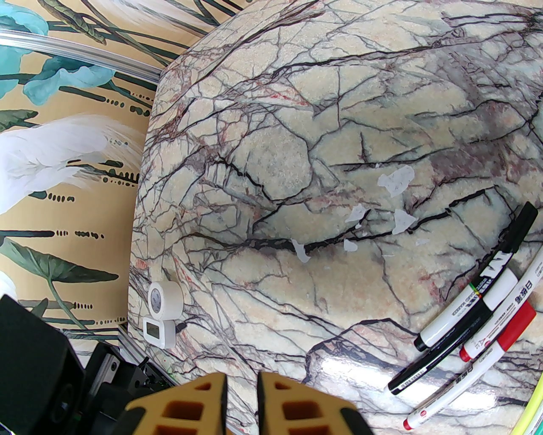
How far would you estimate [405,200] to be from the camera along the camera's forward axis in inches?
8.35

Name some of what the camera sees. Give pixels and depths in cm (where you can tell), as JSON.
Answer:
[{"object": "red cap", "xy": [506, 331]}, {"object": "slim black pen", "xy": [441, 351], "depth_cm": 15.7}, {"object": "black cap", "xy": [519, 228]}]

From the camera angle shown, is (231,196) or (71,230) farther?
(71,230)

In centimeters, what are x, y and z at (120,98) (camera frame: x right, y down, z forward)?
(-34.7, -33.7, 68.3)

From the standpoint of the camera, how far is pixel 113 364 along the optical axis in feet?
0.453

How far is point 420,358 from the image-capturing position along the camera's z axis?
0.583 ft

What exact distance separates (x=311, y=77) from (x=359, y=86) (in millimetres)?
70

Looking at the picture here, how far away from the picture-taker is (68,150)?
59.9 centimetres

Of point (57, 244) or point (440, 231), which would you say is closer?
point (440, 231)

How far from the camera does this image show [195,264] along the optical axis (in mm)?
430

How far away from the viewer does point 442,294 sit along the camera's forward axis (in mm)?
177

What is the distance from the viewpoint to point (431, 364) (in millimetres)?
160

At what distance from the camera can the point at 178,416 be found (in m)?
0.069

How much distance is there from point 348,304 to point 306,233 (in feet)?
0.277

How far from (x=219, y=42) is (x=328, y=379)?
568 millimetres

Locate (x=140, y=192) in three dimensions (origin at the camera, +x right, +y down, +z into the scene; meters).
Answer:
(-0.246, -0.066, 0.639)

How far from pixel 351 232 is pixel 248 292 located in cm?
14.9
